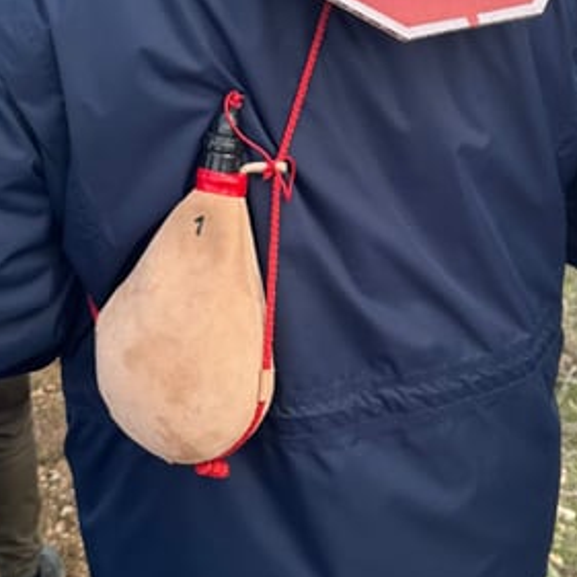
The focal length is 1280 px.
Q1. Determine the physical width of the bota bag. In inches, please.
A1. 4.7 in.

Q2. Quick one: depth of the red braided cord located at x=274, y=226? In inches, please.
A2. 39.4 in.

